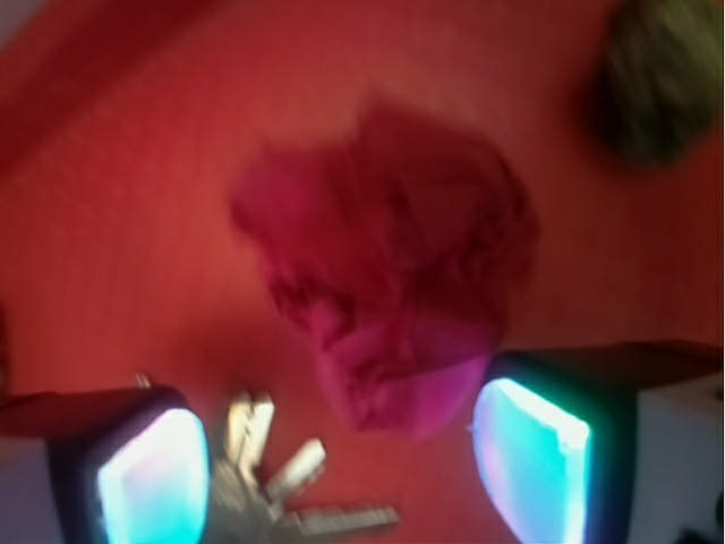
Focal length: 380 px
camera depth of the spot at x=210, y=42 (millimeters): 84
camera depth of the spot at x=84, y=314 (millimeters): 101
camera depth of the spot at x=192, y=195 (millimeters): 91
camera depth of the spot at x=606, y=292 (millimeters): 79
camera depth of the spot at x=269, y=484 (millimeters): 97
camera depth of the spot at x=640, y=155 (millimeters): 61
